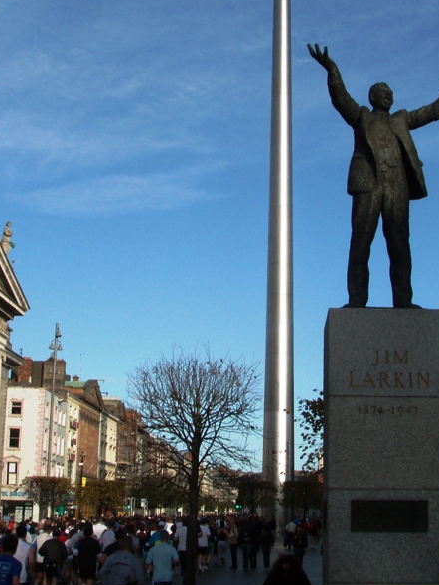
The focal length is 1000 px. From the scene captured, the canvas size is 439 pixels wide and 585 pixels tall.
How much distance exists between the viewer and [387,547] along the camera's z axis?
996 centimetres

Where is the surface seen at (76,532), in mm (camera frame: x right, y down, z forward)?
(-3996, 6734, 28624)

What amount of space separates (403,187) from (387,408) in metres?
2.74

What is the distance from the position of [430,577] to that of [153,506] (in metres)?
68.3

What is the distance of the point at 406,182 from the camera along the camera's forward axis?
38.1ft

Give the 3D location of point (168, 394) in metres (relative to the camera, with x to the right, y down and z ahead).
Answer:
(-2.38, 4.75, 47.06)

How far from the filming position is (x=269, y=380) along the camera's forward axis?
58.6 metres

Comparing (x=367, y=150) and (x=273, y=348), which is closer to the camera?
(x=367, y=150)

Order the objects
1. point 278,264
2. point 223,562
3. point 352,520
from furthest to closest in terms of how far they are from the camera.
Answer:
point 278,264, point 223,562, point 352,520

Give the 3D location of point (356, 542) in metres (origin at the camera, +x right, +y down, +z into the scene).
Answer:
(1.35, 2.47, 10.00)

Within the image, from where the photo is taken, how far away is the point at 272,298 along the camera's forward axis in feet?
192

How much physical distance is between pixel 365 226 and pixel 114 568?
274 inches

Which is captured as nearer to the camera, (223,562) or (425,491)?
(425,491)

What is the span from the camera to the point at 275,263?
58.4 metres

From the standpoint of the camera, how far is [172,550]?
1896cm

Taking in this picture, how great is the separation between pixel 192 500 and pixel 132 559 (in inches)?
373

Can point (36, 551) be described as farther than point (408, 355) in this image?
Yes

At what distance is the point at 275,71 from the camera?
58797mm

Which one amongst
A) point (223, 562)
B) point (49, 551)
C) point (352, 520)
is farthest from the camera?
point (223, 562)

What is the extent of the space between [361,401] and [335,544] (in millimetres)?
1429

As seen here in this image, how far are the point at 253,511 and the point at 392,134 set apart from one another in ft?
169

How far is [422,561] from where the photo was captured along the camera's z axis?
9936 mm

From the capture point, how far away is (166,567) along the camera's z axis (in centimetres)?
1874
